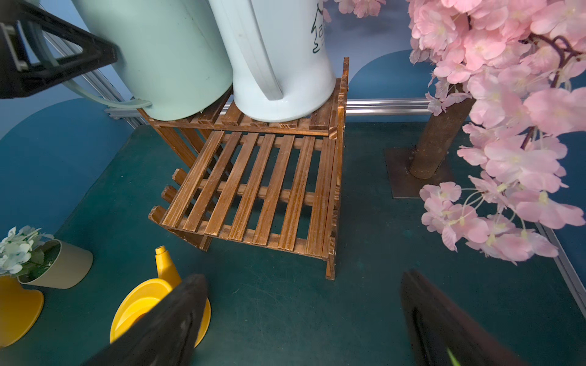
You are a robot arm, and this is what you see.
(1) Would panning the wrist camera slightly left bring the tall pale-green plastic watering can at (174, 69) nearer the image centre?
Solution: yes
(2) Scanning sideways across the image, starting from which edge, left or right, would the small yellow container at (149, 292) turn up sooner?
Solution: left
